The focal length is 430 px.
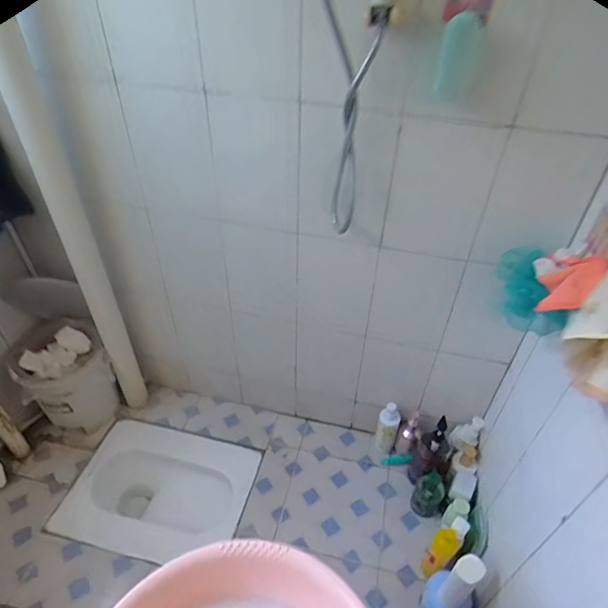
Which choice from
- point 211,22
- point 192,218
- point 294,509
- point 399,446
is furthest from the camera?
point 399,446

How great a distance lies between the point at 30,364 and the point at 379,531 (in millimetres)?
1090

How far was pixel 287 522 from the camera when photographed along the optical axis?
3.892 feet

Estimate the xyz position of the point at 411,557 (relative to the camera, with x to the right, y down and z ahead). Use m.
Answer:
(0.281, 0.664, 1.126)

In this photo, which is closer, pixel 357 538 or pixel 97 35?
pixel 97 35

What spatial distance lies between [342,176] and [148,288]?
0.663 meters

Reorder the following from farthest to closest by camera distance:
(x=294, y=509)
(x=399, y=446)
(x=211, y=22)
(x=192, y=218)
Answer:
(x=399, y=446) → (x=294, y=509) → (x=192, y=218) → (x=211, y=22)

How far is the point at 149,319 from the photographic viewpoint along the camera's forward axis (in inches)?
51.56

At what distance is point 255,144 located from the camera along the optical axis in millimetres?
935

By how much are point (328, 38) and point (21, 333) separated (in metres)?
1.148

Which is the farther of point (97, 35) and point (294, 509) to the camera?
point (294, 509)

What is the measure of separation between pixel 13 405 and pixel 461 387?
1276mm

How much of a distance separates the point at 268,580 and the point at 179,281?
2.689 feet

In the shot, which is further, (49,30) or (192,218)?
(192,218)

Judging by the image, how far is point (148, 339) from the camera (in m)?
1.354

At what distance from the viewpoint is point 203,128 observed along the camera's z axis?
0.941 meters

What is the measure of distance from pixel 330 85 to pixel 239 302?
62.6cm

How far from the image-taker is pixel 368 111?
794 mm

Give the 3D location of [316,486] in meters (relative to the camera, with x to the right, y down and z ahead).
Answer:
(0.038, 0.530, 1.258)

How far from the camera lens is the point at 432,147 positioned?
36.28 inches

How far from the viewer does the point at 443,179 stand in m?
1.020

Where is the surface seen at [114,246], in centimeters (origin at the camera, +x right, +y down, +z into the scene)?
(-49.2, -14.9, 114.0)

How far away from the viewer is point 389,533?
1173 mm
